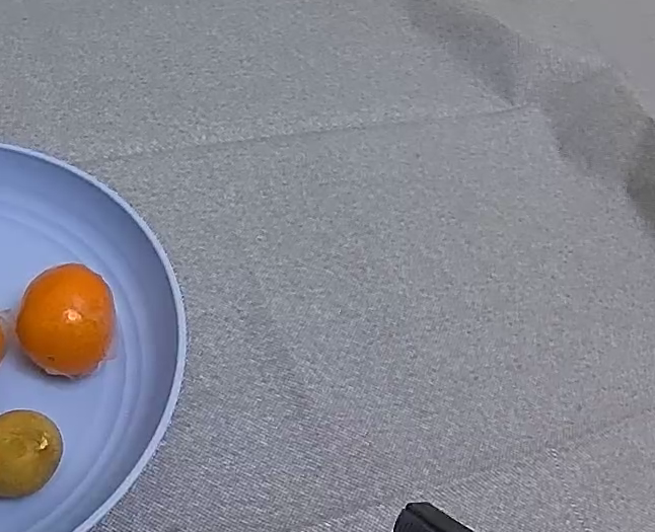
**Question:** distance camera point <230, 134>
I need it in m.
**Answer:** I'd say 0.365 m.

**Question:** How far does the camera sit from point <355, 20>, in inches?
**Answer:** 17.9 in from the camera.

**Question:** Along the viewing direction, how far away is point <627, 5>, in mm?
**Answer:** That's 592 mm.

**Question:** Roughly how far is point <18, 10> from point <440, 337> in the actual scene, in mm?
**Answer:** Best guess: 297 mm.

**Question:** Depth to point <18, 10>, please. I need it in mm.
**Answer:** I'd say 399 mm.

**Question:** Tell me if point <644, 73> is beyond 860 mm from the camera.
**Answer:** no

